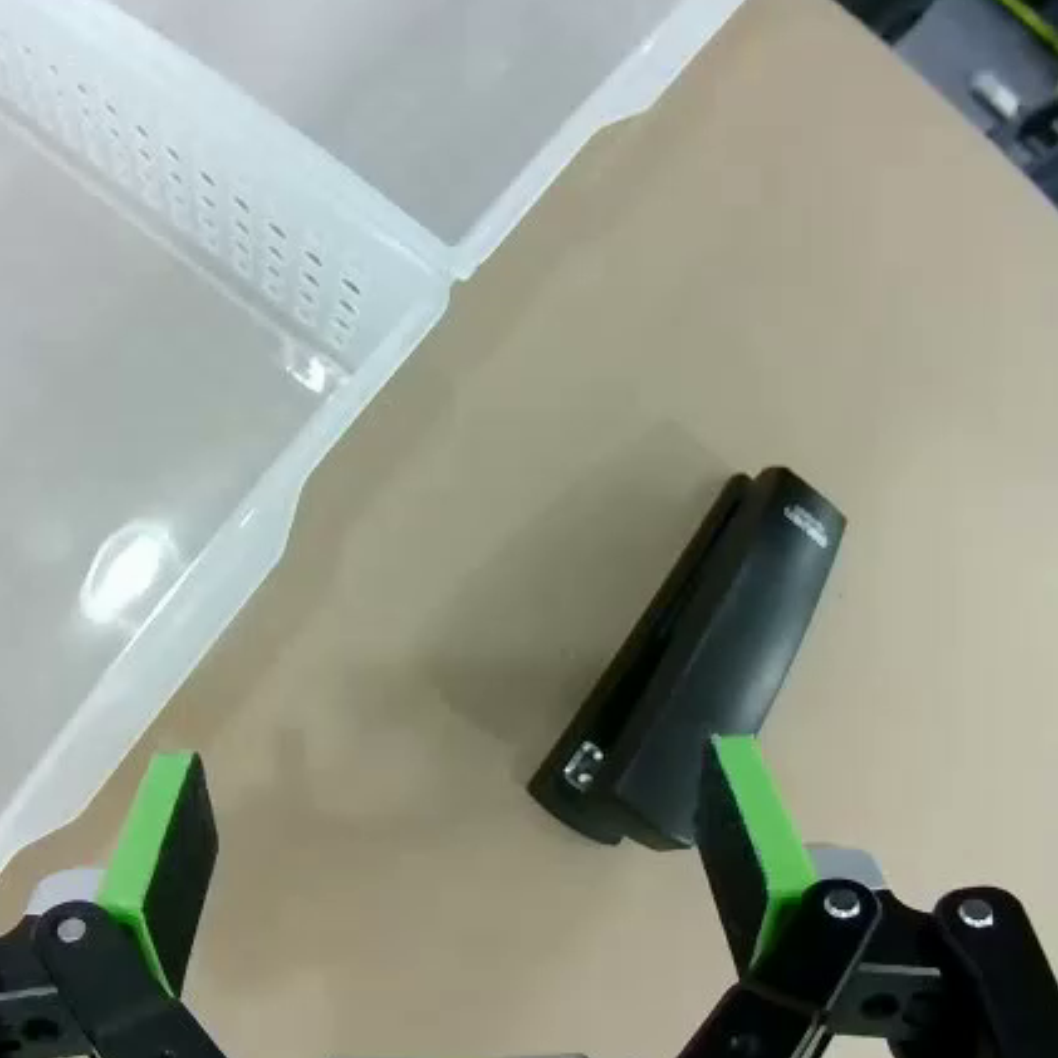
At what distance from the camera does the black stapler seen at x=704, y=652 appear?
22.7 centimetres
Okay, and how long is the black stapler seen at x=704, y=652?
11.9 centimetres
